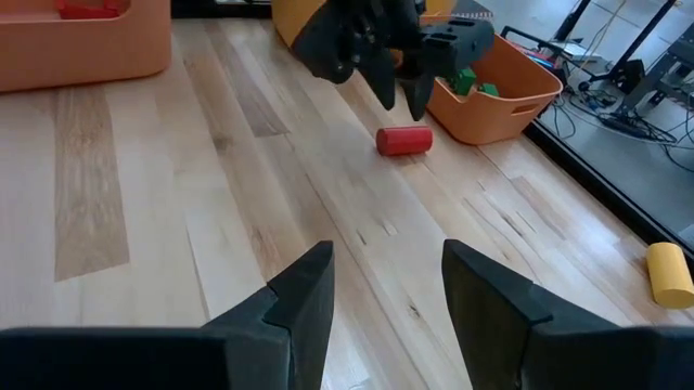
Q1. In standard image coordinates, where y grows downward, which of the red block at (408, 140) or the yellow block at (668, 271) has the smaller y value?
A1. The red block

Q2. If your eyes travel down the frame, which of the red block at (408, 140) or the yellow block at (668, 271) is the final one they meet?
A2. The yellow block

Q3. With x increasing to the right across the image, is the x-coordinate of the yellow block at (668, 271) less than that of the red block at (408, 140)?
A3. No

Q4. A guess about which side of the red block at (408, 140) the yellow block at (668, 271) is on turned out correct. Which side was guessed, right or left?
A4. Right

